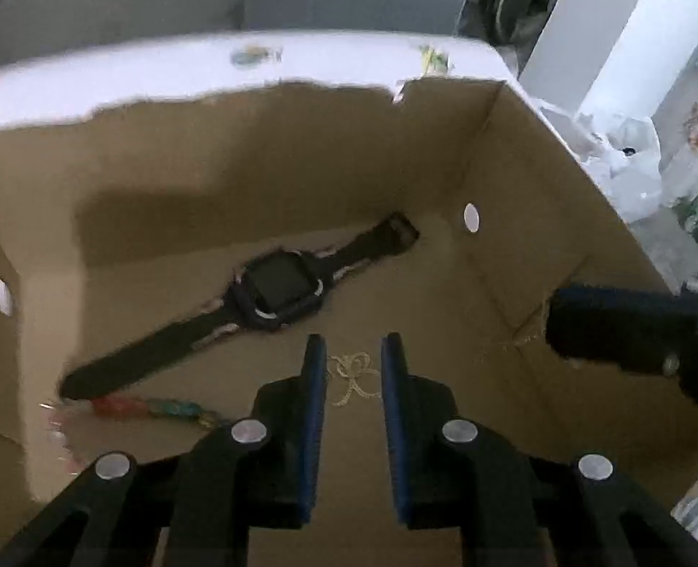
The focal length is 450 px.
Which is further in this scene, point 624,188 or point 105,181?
point 624,188

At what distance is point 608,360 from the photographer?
11.0 centimetres

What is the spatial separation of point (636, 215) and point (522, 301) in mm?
1215

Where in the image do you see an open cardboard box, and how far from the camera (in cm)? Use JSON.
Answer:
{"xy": [560, 227], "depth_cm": 21.2}

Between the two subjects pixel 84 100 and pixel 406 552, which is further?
pixel 84 100

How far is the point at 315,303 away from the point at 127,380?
0.363ft

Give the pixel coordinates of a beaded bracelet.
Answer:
[157, 406]

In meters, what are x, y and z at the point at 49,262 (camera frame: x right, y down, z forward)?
(-0.174, -0.008, 0.217)

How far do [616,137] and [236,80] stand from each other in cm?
129.5

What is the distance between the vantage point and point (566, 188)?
202mm

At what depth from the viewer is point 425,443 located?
8.2cm

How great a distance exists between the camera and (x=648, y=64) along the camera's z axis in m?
1.047

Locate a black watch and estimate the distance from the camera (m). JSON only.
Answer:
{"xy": [280, 289], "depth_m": 0.239}

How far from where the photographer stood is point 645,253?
0.166 metres

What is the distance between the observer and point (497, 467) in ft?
0.231

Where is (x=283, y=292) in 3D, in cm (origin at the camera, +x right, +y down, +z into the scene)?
(-3.5, 0.5, 23.8)

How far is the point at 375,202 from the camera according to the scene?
27.8cm

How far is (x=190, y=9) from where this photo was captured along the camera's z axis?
1.366 meters

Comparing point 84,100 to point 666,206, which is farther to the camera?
point 666,206

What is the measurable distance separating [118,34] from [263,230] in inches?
57.30
